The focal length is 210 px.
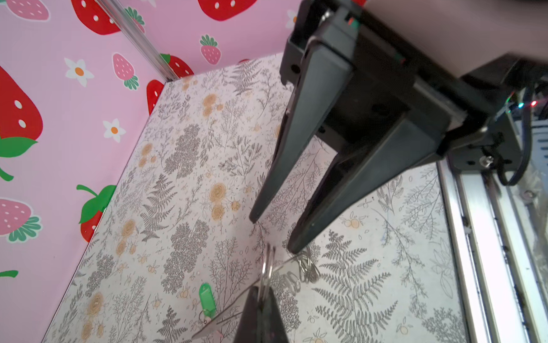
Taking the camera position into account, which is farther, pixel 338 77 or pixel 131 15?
pixel 131 15

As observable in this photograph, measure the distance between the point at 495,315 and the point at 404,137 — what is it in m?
0.28

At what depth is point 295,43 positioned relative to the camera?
114 millimetres

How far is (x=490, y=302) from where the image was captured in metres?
0.24

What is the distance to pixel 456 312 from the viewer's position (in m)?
0.24

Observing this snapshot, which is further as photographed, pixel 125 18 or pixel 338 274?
pixel 125 18

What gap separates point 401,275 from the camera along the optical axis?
0.27 m

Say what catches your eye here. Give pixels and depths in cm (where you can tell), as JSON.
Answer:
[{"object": "silvery split ring", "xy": [267, 269]}, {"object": "thin flat silvery key", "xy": [218, 321], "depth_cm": 31.1}]

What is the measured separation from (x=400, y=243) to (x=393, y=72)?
0.26 meters

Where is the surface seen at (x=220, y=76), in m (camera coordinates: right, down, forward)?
(-0.159, -0.258, 0.613)

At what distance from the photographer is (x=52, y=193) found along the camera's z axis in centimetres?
45.1

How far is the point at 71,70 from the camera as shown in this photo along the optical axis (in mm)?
495

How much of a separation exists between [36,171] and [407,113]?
0.67 m

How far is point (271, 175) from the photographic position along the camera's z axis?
9.9cm

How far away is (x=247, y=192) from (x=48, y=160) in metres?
0.47

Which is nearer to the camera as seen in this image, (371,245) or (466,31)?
(466,31)

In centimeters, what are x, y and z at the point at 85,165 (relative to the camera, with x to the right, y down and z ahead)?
(-49.1, -1.4, 51.3)

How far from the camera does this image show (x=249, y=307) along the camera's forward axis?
74 millimetres
